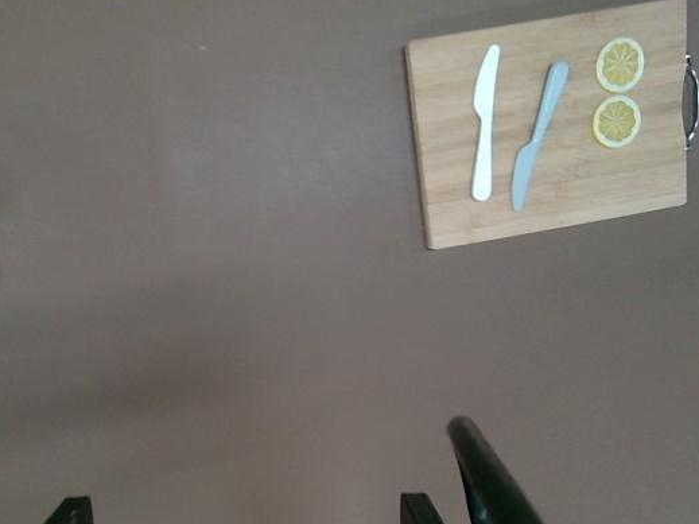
The wooden cutting board sits 62.9 cm from the camera.
The wooden cutting board measures 32.7 cm across.
